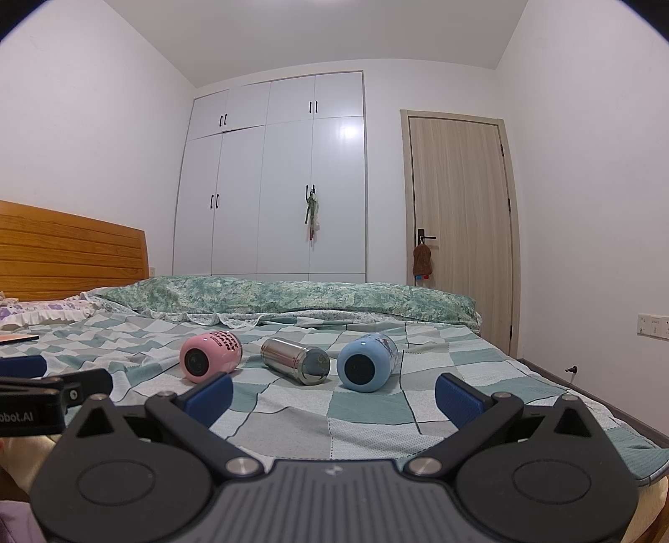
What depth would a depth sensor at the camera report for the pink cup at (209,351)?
1.5 feet
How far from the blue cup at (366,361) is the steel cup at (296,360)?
0.4 feet
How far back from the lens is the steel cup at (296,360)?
1.6 feet
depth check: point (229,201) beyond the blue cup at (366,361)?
yes
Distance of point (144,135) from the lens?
6.5 feet
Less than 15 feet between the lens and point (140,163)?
yes
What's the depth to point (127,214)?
6.4 feet
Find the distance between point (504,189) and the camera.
7.1 feet
